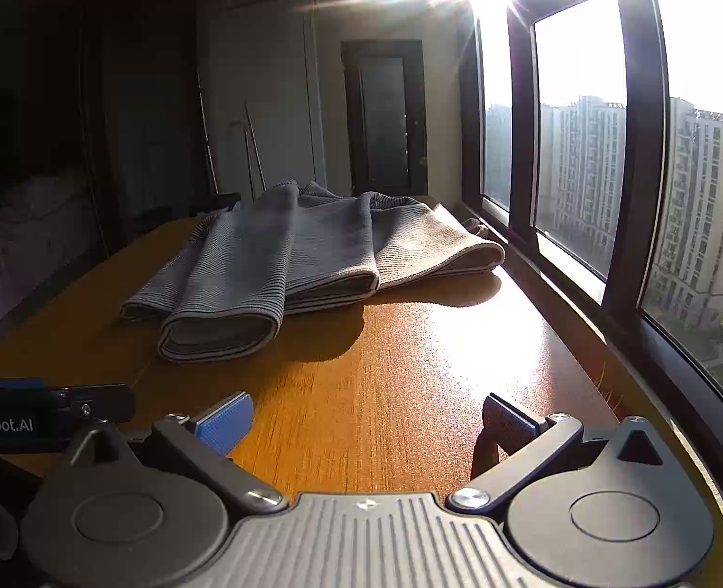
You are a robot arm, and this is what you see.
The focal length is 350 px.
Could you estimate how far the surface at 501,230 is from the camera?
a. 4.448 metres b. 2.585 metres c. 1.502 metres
c.
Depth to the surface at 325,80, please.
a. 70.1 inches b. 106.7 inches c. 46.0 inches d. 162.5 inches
a.
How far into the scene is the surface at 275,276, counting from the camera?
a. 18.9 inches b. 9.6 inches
b.
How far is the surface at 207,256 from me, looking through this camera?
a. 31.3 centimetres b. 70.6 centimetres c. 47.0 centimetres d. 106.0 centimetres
a.
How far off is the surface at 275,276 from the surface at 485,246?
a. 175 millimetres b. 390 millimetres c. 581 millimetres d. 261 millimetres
a.
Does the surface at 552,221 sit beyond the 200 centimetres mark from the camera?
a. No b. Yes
a.
